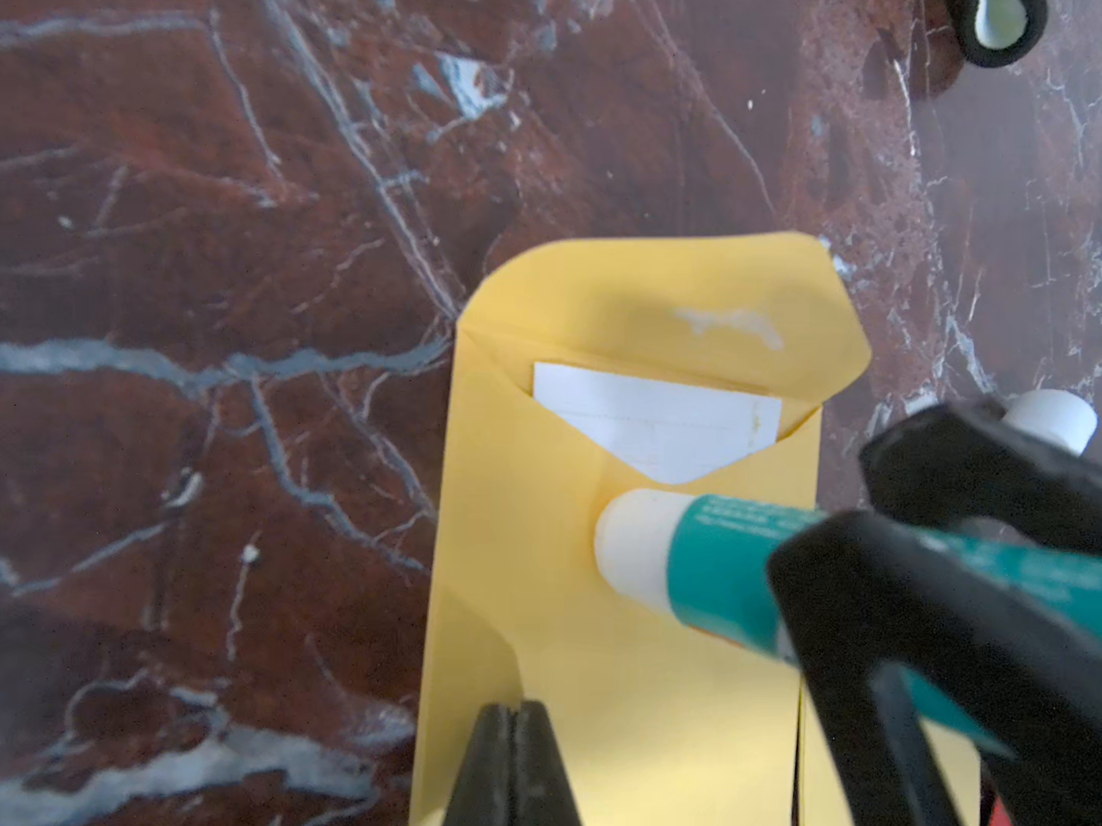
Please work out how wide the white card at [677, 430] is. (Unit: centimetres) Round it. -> roughly 2 centimetres
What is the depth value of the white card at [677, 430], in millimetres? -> Estimated at 117 millimetres.
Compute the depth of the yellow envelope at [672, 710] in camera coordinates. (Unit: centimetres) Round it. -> Around 12 centimetres.
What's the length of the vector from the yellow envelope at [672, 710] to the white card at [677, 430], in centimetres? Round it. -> Estimated: 6 centimetres.
